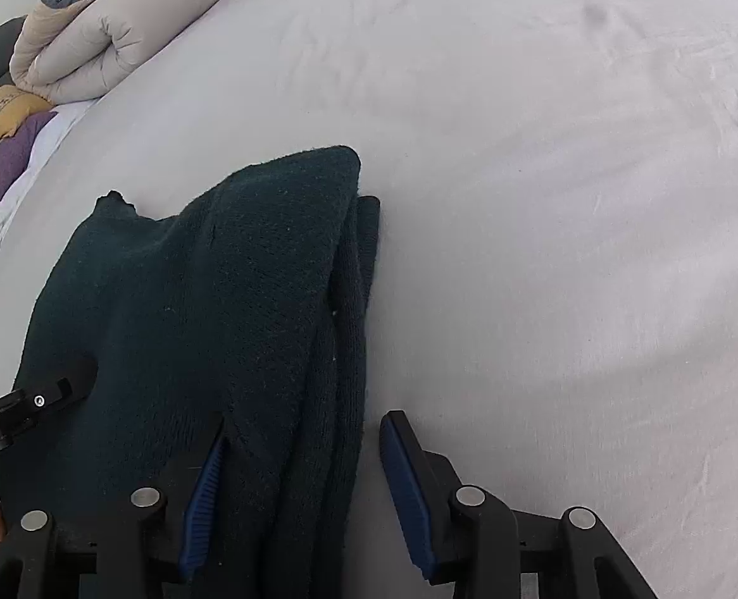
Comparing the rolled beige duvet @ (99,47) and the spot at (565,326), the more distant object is the rolled beige duvet @ (99,47).
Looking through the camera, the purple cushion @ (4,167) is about 28.7 in away.
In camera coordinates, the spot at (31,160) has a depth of 30.0 in.
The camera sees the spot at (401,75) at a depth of 10.4 in.
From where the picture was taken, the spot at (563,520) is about 2.7 in away.
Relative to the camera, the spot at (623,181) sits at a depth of 5.9 in.
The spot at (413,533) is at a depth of 3.0 in.
